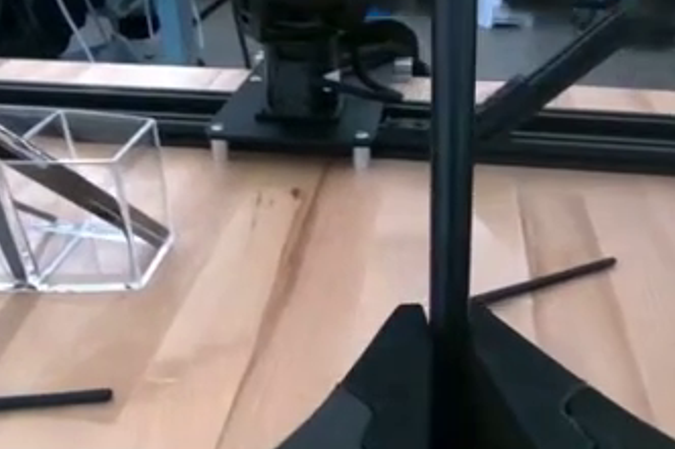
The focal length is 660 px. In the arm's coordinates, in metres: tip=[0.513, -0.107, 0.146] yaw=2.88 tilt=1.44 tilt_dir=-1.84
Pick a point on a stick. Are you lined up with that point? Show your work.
Stick: at (446, 98)
Going straight down, the gripper lands at: (444, 340)
Error right in the image ≈ -0.004 m
Error up in the image ≈ -0.005 m (as if seen from straight overhead; perspective puts the point's pixel above the landing spot)
Image right, in the arm's axes = (cos(yaw), sin(yaw)) = (cos(2.88), sin(2.88)) = (-0.966, 0.259)
Image up, in the arm's axes = (-sin(yaw), cos(yaw)) = (-0.259, -0.966)
Move = error right × image right + error up × image up = -0.004 × (-0.966, 0.259) + (-0.005) × (-0.259, -0.966) = (0.005, 0.004) m
Goal = tip + move = (0.513, -0.107) + (0.005, 0.004) = (0.518, -0.103) m
Length of the move = √(0.005² + 0.004²) = 0.006 m
Lined up (within 0.02 m)? 0.006 < 0.02, so yes
